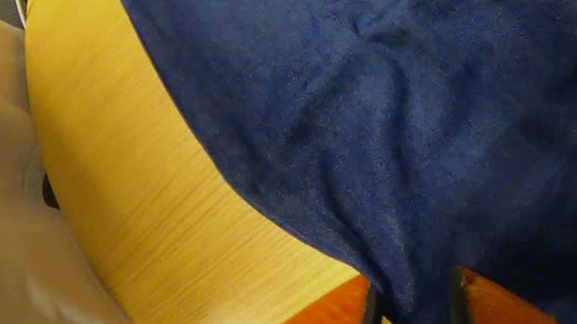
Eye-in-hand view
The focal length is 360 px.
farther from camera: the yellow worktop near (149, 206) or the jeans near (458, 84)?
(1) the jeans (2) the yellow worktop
2

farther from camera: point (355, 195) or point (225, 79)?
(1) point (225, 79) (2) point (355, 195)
1

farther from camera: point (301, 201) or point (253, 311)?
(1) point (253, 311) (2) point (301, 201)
1

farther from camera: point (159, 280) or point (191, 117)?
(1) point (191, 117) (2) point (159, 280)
2

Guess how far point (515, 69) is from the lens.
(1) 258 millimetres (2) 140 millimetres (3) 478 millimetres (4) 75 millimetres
2

